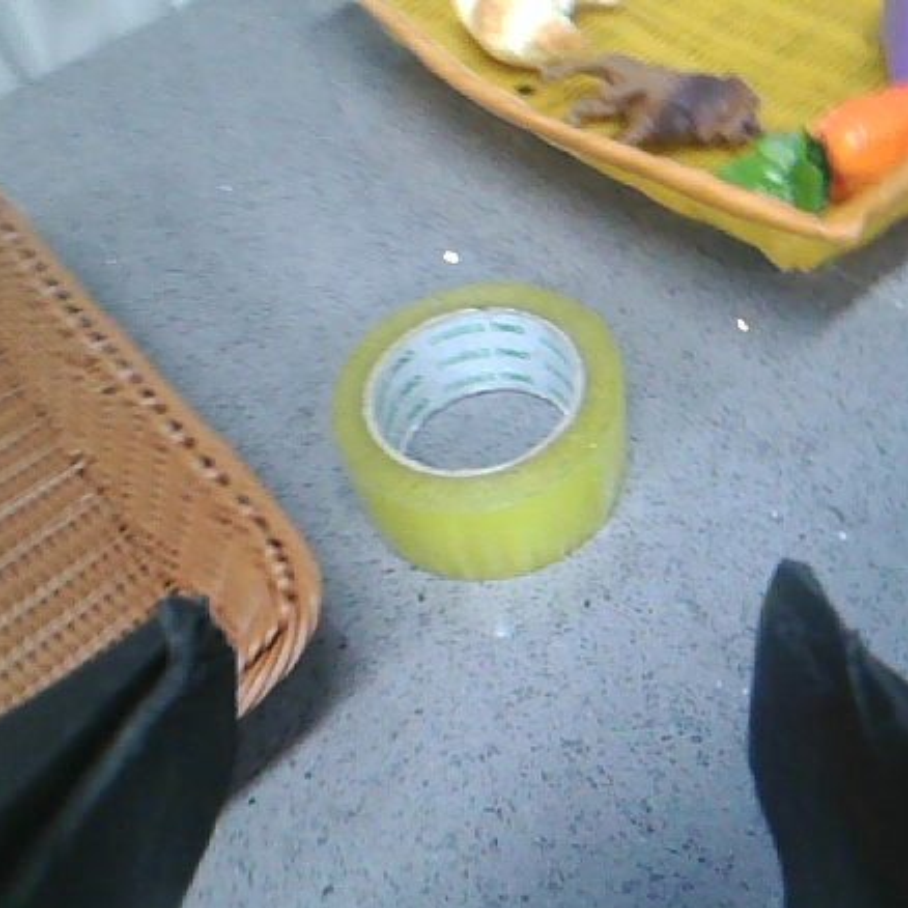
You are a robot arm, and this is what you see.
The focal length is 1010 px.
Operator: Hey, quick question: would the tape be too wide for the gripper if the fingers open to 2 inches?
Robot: yes
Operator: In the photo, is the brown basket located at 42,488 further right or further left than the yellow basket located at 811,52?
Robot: left
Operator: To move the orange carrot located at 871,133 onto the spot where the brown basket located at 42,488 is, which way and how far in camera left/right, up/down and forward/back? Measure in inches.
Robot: 13.4 to the left, then 5.8 down, then 0.3 back
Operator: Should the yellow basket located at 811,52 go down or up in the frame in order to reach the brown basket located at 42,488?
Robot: down
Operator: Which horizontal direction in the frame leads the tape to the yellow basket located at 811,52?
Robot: right
